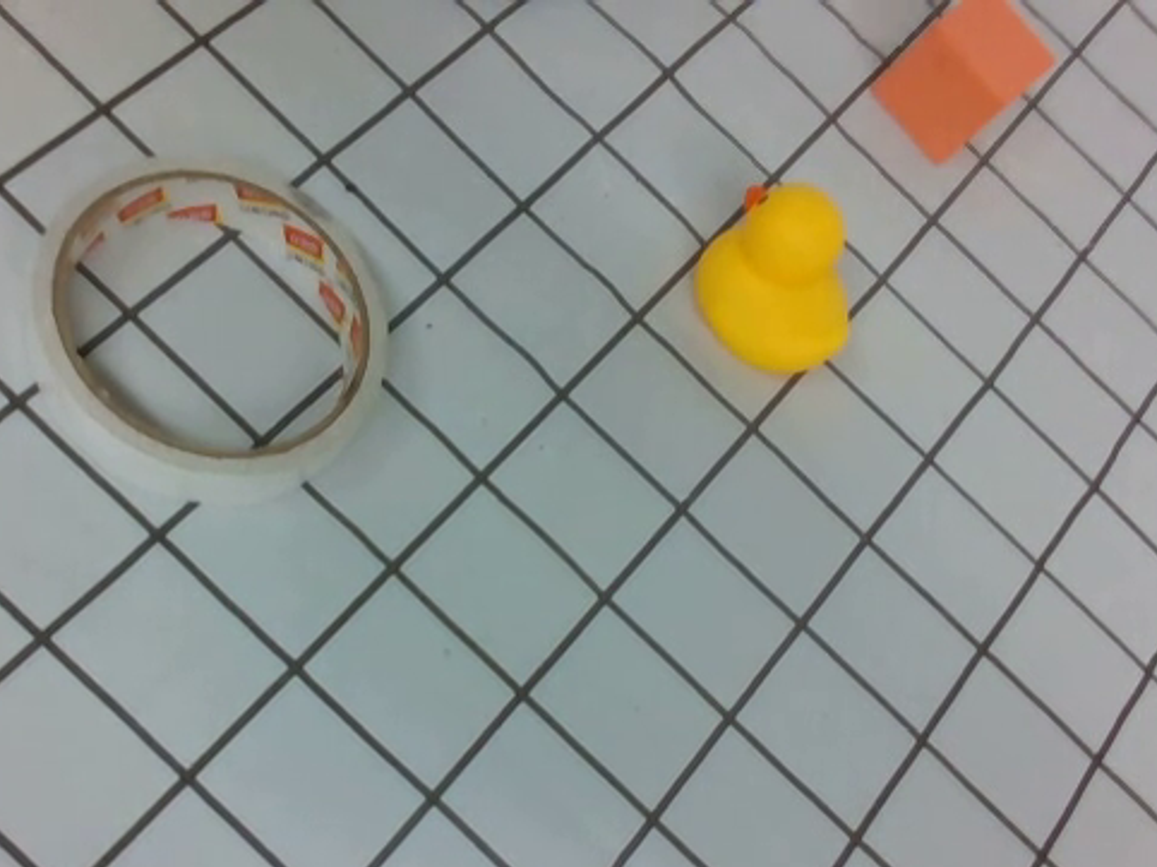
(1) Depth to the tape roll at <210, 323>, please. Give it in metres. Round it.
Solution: 0.39
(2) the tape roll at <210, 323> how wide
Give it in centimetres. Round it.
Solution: 9
